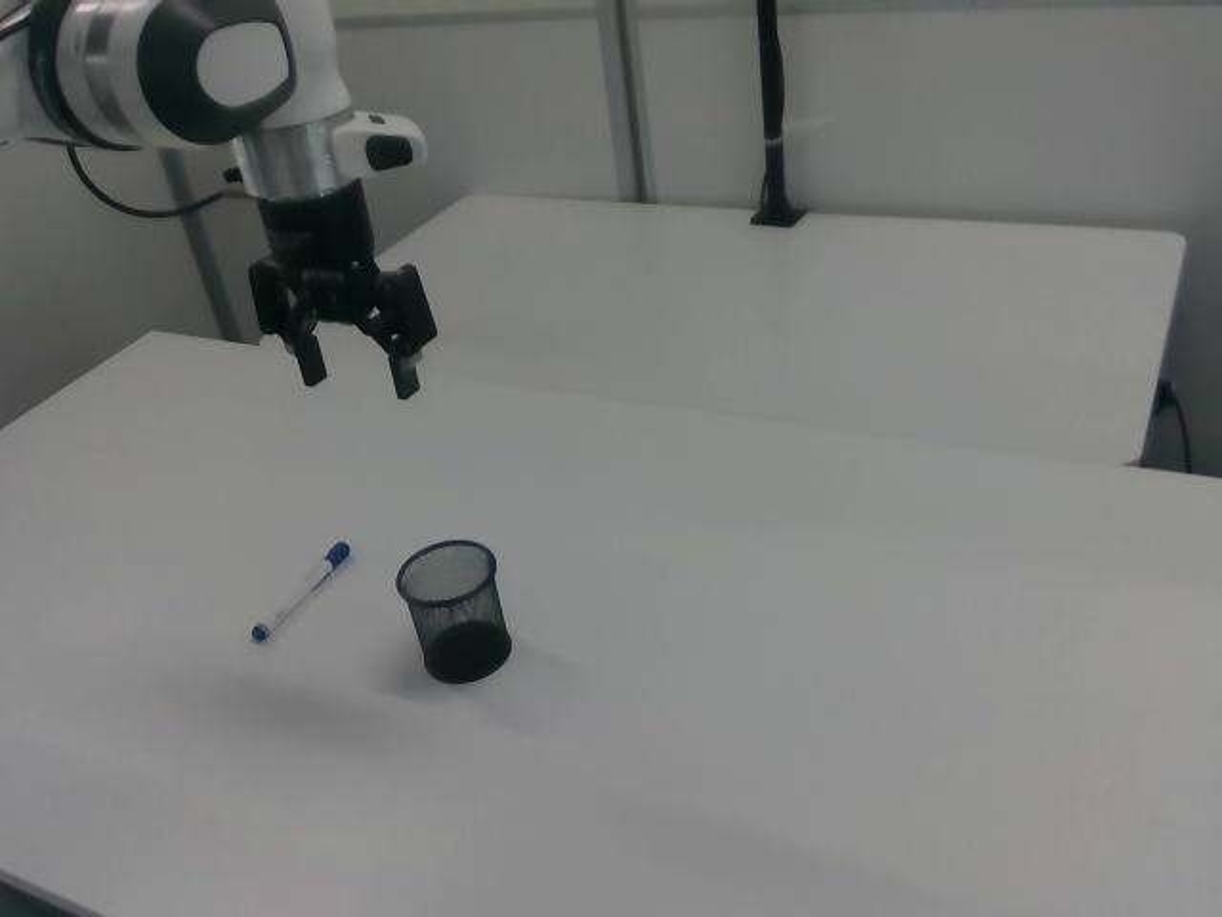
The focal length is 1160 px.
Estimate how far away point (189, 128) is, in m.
0.69
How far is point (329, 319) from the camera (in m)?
0.88
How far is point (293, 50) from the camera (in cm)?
75.0
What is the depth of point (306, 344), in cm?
91.9
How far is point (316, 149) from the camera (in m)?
0.79
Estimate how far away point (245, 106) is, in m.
0.70
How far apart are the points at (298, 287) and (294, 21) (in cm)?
20.2
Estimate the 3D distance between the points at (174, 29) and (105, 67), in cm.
4.8
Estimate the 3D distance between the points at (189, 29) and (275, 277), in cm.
24.7
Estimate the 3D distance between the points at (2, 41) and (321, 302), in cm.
26.5
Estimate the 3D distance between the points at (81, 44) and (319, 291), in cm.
23.8
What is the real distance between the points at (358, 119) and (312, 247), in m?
0.10
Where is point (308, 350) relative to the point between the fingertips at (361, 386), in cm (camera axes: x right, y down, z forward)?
-4.3, -2.9, 0.3
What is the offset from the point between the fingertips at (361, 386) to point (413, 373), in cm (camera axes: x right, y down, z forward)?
4.7, -0.8, -3.6
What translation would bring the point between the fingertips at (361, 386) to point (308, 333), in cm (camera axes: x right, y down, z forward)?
-4.3, -4.3, 0.2
